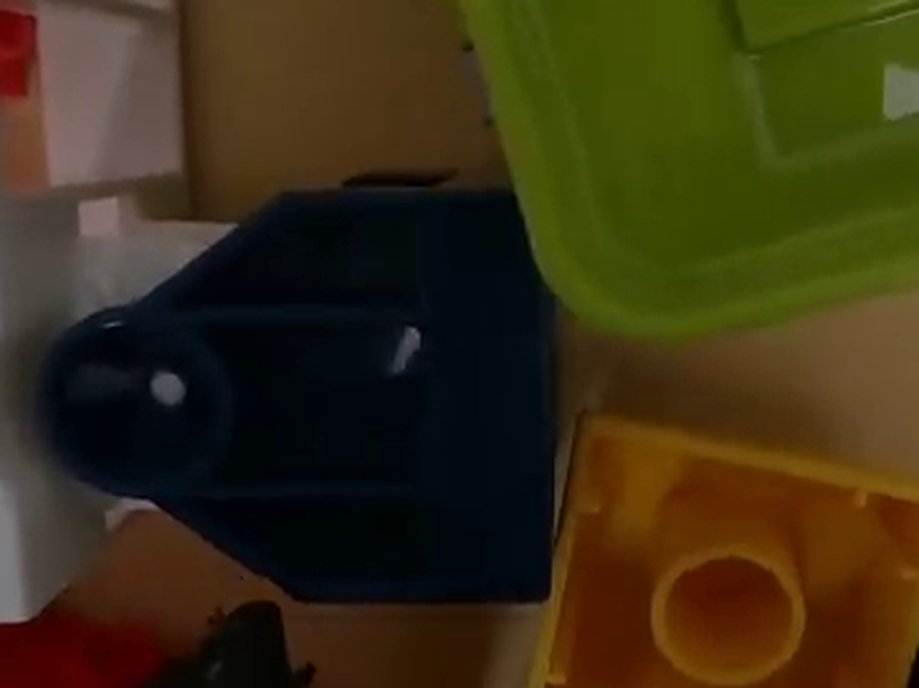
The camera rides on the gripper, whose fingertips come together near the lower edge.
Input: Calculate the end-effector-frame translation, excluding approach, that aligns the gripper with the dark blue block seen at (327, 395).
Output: The sideways and vertical offset from the gripper's axis to the dark blue block seen at (327, 395) is 2.0 centimeters left and 3.3 centimeters up.
